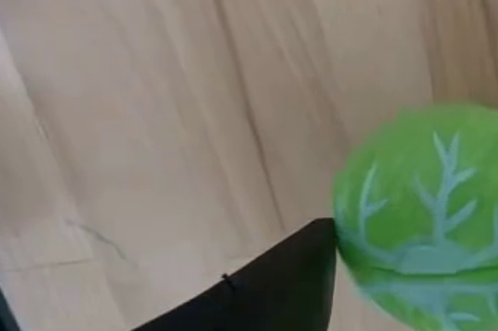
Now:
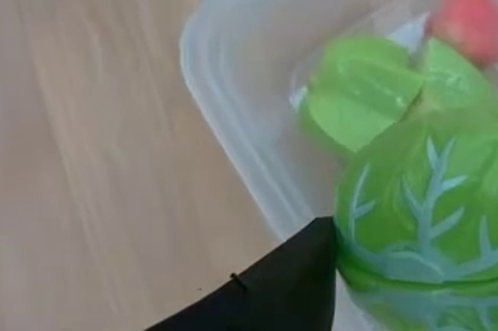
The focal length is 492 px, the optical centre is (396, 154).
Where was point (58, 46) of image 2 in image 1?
out of view
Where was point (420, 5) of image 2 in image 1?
out of view
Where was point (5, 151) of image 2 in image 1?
out of view
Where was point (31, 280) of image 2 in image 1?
out of view
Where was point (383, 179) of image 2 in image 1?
moved
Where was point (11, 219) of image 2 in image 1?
out of view
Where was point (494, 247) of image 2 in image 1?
moved
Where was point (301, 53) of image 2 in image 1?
out of view
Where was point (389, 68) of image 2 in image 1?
out of view
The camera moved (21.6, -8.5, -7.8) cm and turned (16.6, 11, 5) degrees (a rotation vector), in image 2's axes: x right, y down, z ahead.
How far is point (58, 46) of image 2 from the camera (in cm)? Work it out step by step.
In image 1: out of view, so can't triangulate
Depth by eye ≈ 20.0 cm
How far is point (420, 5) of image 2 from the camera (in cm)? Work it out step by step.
In image 1: out of view, so can't triangulate
Depth by eye ≈ 20.5 cm
